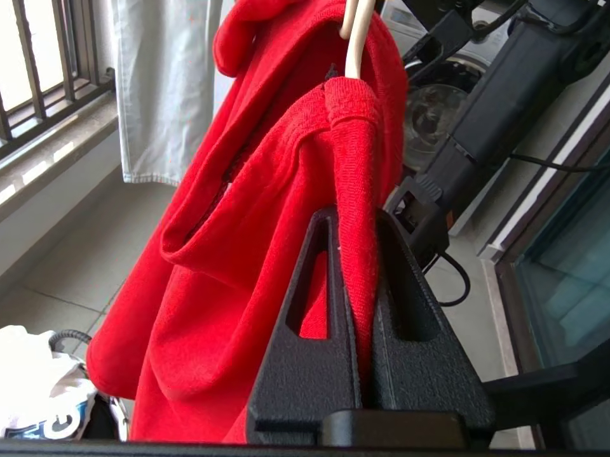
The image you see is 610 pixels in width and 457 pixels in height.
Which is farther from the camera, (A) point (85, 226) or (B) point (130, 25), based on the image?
(A) point (85, 226)

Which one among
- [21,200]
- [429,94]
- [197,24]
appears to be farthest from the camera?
[429,94]

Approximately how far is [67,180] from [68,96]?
25.1cm

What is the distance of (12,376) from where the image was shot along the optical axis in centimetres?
62.2

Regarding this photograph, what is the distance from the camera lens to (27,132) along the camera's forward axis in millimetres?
1077

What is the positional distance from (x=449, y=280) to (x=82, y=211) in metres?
1.275

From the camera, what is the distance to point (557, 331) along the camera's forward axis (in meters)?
1.341

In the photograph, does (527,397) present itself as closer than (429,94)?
Yes

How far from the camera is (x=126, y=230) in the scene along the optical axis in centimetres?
133.5

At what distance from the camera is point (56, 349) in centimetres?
66.1

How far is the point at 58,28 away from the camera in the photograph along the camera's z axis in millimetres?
1114

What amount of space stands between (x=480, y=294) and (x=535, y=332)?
9.17 inches

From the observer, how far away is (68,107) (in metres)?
1.199

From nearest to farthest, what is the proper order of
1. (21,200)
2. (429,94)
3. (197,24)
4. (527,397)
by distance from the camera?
1. (527,397)
2. (197,24)
3. (21,200)
4. (429,94)

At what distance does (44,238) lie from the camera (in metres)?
1.157

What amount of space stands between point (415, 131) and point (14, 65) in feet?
4.085

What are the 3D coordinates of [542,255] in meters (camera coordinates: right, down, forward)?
(0.863, 0.098, 1.475)

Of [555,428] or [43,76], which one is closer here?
[555,428]

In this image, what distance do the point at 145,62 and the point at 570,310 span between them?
1422mm

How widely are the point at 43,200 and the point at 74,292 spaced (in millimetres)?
261

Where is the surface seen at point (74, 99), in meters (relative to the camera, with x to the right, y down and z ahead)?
(-0.672, -0.377, 1.223)

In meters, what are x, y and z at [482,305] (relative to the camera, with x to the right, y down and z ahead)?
(0.644, 0.280, 1.479)

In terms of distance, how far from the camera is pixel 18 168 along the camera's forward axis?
1056 mm
